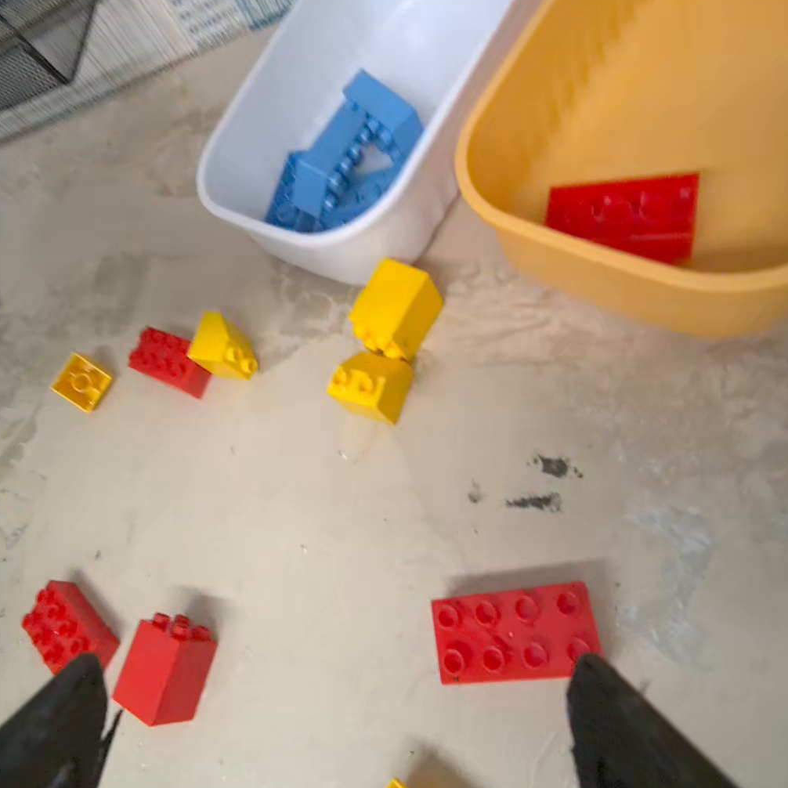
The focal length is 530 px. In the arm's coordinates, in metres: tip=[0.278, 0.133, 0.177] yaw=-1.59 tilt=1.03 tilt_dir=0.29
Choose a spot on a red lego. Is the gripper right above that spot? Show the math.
Red lego: pixel (504, 636)
Spot straight below the gripper: (507, 690)
Gap right in the picture ≈ 0.006 m
Gap up in the picture ≈ 0.018 m
Picture right, in the arm's axes = (cos(yaw), sin(yaw)) = (cos(-1.59), sin(-1.59)) = (-0.019, -1.000)
Picture up, in the arm's axes = (-sin(yaw), cos(yaw)) = (1.000, -0.019)
Move = gap right × picture right + gap up × picture up = 0.006 × (-0.019, -1.000) + 0.018 × (1.000, -0.019) = (0.018, -0.006) m
New position = tip + move = (0.278, 0.133) + (0.018, -0.006) = (0.296, 0.127) m
Length of the move = √(0.018² + (-0.006)²) = 0.019 m
Lined up (within 0.02 m)? 0.019 < 0.02, so yes
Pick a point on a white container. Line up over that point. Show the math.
White container: pixel (416, 5)
Spot straight below the gripper: (507, 690)
Gap right in the picture ≈ 0.007 m, ignoring height (the point only appears left of the landing spot because of the viewpoint)
Gap up in the picture ≈ 0.424 m
Picture right, in the arm's axes = (cos(yaw), sin(yaw)) = (cos(-1.59), sin(-1.59)) = (-0.019, -1.000)
Picture up, in the arm's axes = (-sin(yaw), cos(yaw)) = (1.000, -0.019)
Move = gap right × picture right + gap up × picture up = 0.007 × (-0.019, -1.000) + 0.424 × (1.000, -0.019) = (0.424, -0.015) m
New position = tip + move = (0.278, 0.133) + (0.424, -0.015) = (0.702, 0.118) m
Length of the move = √(0.424² + (-0.015)²) = 0.424 m
Lined up already (within 0.02 m)? 0.424 ≥ 0.02, so no
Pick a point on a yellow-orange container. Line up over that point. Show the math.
Yellow-orange container: pixel (781, 61)
Spot straight below the gripper: (507, 690)
Gap right in the picture ≈ 0.177 m
Gap up in the picture ≈ 0.255 m
Picture right, in the arm's axes = (cos(yaw), sin(yaw)) = (cos(-1.59), sin(-1.59)) = (-0.019, -1.000)
Picture up, in the arm's axes = (-sin(yaw), cos(yaw)) = (1.000, -0.019)
Move = gap right × picture right + gap up × picture up = 0.177 × (-0.019, -1.000) + 0.255 × (1.000, -0.019) = (0.252, -0.182) m
New position = tip + move = (0.278, 0.133) + (0.252, -0.182) = (0.530, -0.049) m
Length of the move = √(0.252² + (-0.182)²) = 0.311 m
Lined up already (within 0.02 m)? 0.311 ≥ 0.02, so no
